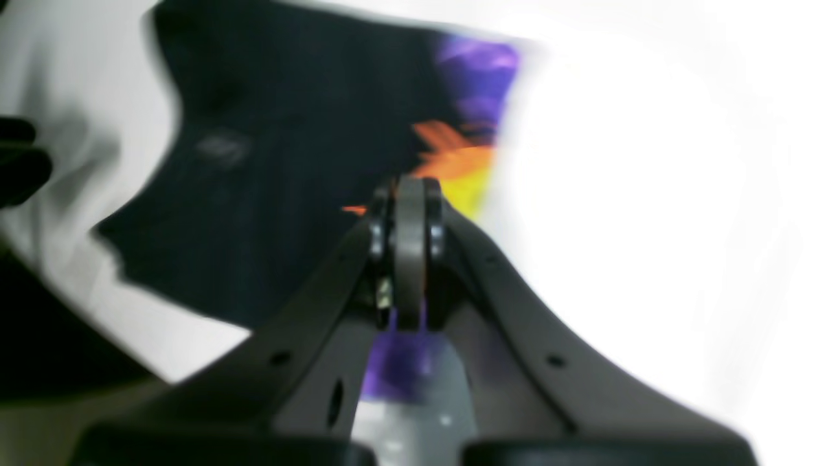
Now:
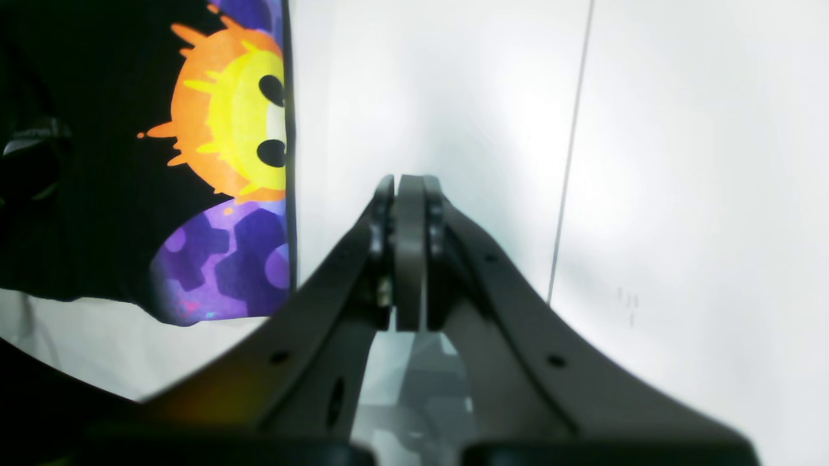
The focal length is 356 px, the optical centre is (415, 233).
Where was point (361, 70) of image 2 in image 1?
[568, 193]
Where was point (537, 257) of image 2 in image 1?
hidden
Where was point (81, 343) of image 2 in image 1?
[191, 345]
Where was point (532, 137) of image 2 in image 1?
[740, 325]
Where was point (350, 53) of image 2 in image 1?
[561, 173]
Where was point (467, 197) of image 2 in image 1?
[650, 358]
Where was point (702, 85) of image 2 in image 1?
out of view
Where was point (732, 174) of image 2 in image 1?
out of view
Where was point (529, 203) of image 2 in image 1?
[717, 389]
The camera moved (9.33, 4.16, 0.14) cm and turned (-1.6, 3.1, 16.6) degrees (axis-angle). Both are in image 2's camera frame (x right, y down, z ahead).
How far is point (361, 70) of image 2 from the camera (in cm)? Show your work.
Match in image 1: (568, 193)
Lens distortion: small
Corrected for the turn = (568, 193) rotated by (1.6, -3.1, -16.6) degrees = (528, 145)
Parallax in x = 528 − 361 = 167 px
Pixels from centre = 528 − 415 = 113 px
Depth = (focal length × move right − pixels from centre × move ahead) / parallax = (356 × 9.33 − 113 × 0.14) / 167 = (3321.48 − 15.82) / 167 = 3305.66 / 167 = 19.8 cm
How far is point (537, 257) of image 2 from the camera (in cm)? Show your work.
Match in image 1: hidden, so can't triangulate
Depth ≈ 17.5 cm
